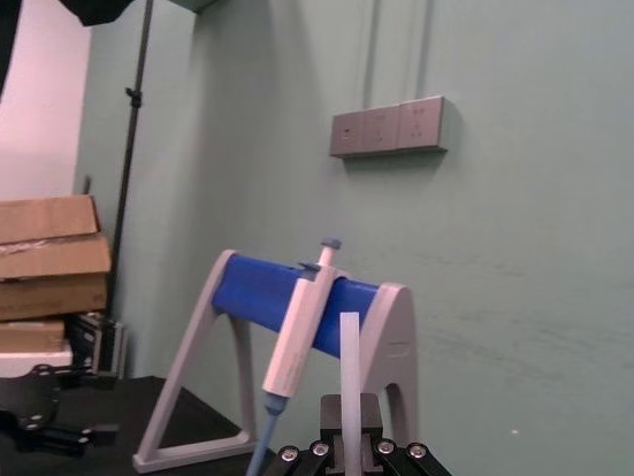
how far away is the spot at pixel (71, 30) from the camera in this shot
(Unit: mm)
2477 mm
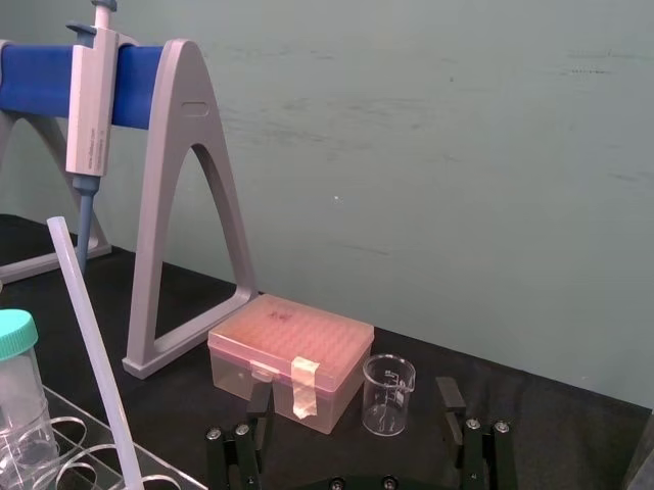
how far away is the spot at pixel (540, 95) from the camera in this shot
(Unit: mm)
545 mm
